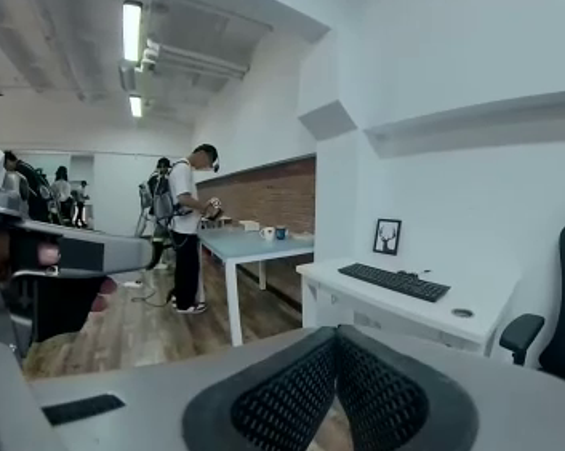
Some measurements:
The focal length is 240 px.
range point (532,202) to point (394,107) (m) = 0.79
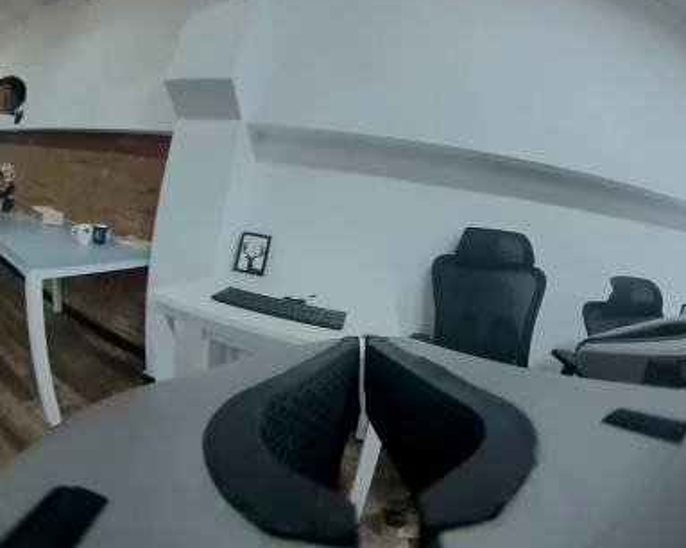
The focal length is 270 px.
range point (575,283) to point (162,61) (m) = 2.69
